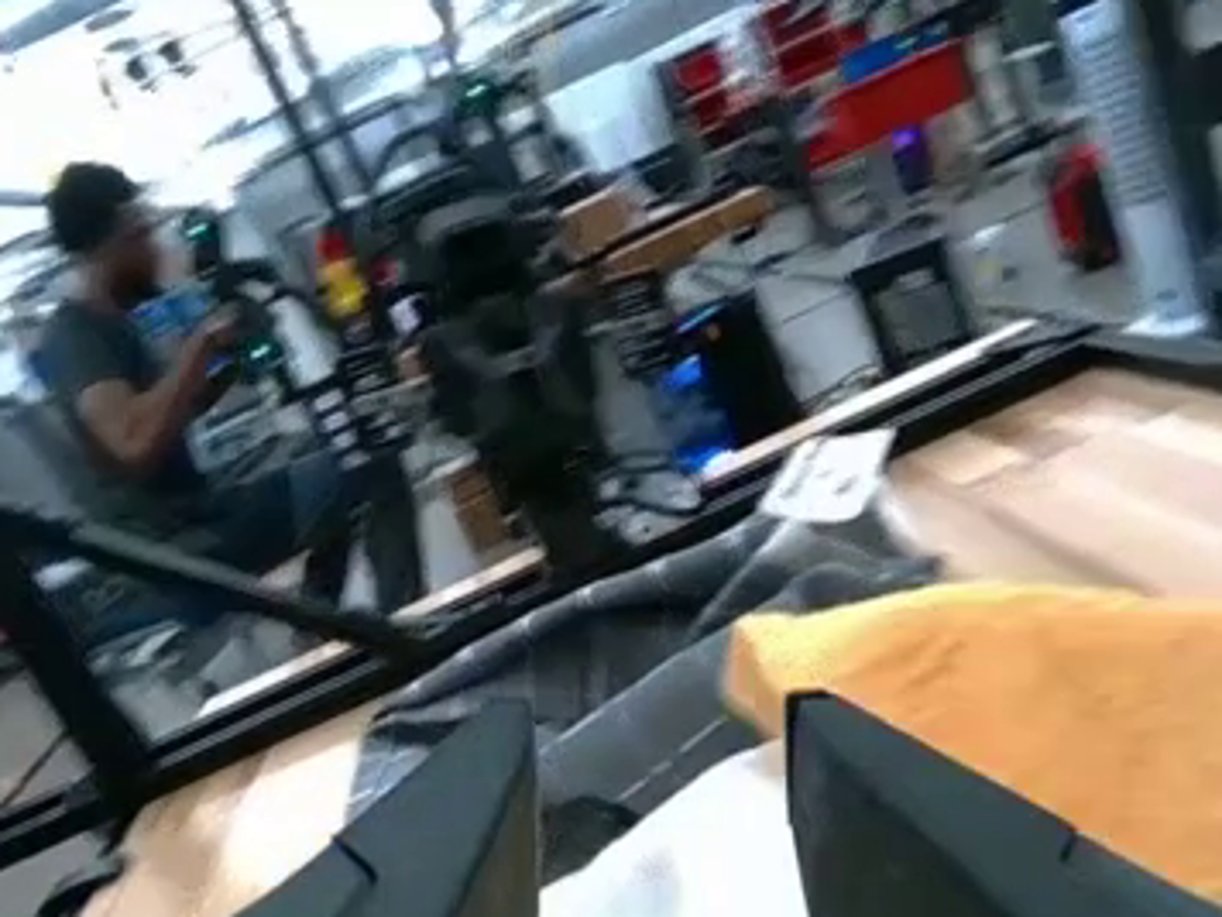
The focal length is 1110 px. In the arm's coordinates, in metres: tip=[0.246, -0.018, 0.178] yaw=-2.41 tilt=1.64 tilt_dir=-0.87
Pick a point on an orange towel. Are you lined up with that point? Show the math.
Orange towel: pixel (1185, 726)
Spot straight below the gripper: below the picture
Offset right in the picture ~ 0.081 m
Offset up in the picture ~ 0.086 m
Picture right, in the arm's axes = (cos(yaw), sin(yaw)) = (cos(-2.41), sin(-2.41)) = (-0.744, -0.668)
Picture up, in the arm's axes = (-sin(yaw), cos(yaw)) = (0.668, -0.744)
Move = offset right * picture right + offset up * picture up = 0.081 * (-0.744, -0.668) + 0.086 * (0.668, -0.744) = (-0.003, -0.118) m
New position = tip + move = (0.246, -0.018) + (-0.003, -0.118) = (0.243, -0.136) m
Length of the move = sqrt((-0.003)**2 + (-0.118)**2) = 0.118 m
Lined up (within 0.02 m)? 0.118 >= 0.02, so no
